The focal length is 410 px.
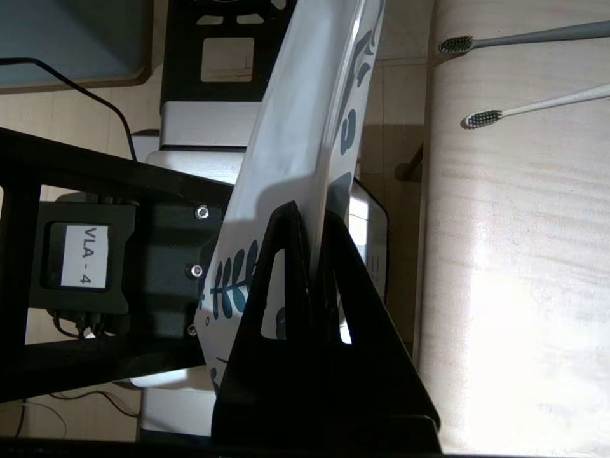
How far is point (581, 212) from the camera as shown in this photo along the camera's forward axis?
1.110 feet

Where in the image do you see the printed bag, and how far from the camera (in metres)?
(299, 126), 0.137 metres

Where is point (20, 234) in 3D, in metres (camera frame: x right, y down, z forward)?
(-0.120, 0.002, 0.163)

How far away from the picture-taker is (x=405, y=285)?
1.125m

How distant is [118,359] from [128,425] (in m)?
1.257

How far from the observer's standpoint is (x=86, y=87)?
52.70 inches

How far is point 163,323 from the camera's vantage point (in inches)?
8.20

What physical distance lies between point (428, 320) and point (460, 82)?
0.204 meters

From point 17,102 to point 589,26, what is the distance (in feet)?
5.529

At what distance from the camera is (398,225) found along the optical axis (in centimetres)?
117.0

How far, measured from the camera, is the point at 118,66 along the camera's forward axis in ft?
3.918

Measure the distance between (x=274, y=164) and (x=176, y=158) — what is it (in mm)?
120

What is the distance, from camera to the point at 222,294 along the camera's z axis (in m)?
0.165

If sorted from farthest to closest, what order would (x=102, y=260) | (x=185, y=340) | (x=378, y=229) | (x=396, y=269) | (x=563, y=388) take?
(x=396, y=269) → (x=378, y=229) → (x=102, y=260) → (x=563, y=388) → (x=185, y=340)

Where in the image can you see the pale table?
[547, 286]

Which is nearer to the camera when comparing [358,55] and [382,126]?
[358,55]

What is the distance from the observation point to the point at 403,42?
1238 millimetres

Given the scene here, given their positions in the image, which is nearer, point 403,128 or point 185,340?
point 185,340

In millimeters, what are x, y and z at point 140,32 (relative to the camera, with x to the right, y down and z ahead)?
(-517, -615, 1242)
